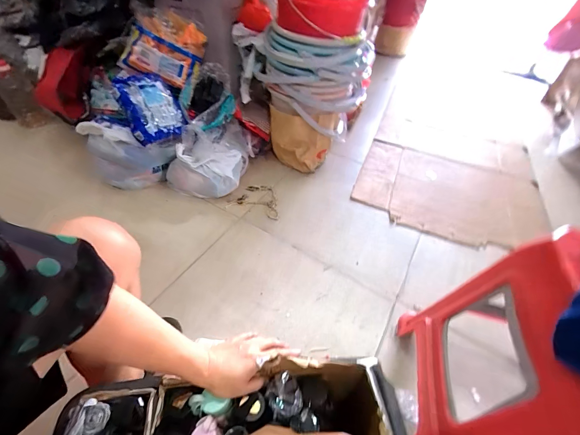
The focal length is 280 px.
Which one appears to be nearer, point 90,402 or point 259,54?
point 90,402

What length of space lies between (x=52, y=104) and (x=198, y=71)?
650mm

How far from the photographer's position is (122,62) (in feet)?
3.304

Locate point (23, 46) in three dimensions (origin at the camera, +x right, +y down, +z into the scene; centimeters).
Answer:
(-118.7, -76.1, 124.4)

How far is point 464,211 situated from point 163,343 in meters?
1.183

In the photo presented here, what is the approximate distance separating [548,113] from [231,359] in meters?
2.463

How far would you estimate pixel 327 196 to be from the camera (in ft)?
3.758

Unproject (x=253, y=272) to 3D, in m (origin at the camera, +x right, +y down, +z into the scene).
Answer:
(-0.114, 0.174, 0.879)

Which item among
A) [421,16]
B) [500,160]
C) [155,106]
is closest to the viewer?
[155,106]

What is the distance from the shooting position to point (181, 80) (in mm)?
1005

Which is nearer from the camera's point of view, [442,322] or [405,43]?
[442,322]

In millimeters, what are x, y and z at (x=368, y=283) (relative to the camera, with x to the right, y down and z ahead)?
(248, 210, 884)

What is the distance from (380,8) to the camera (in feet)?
6.673

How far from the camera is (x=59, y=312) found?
0.260m

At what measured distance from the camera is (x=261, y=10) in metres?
1.002

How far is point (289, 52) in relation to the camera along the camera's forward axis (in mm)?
926

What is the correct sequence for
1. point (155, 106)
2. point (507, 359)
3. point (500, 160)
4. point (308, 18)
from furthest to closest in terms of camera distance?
point (500, 160), point (155, 106), point (308, 18), point (507, 359)

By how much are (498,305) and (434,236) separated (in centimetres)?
47.7

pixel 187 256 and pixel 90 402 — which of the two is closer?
pixel 90 402

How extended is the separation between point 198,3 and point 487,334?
136.6 centimetres

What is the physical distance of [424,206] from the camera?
113.7cm

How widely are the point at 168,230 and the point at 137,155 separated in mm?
283

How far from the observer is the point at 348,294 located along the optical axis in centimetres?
85.4
